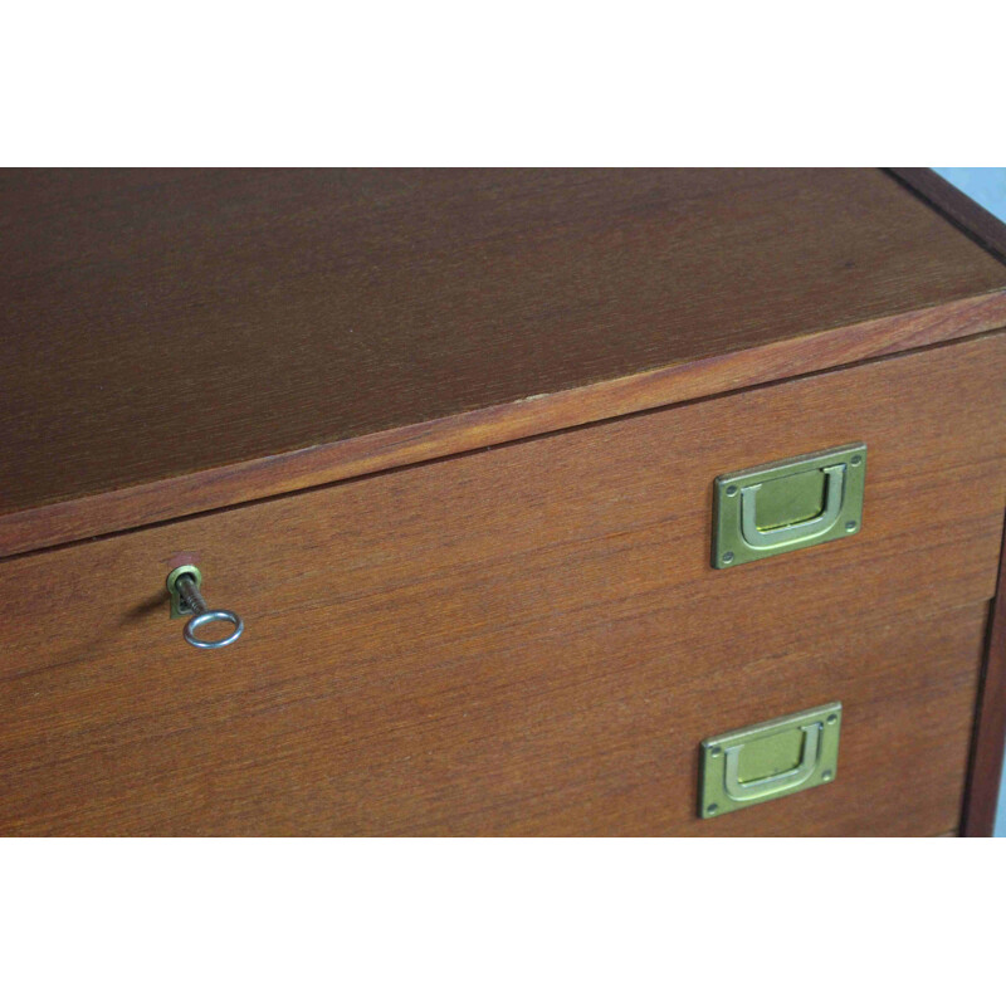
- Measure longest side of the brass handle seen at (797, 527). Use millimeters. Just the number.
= 57
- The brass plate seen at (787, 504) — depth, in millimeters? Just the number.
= 1316
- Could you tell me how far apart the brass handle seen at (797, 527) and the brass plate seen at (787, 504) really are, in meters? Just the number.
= 0.015
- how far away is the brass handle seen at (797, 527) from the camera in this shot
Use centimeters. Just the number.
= 132.2
